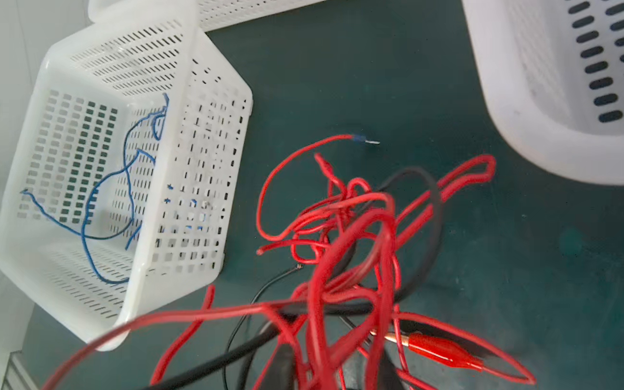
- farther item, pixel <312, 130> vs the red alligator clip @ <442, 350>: pixel <312, 130>
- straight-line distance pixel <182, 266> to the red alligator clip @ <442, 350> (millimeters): 207
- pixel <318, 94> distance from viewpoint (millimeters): 294
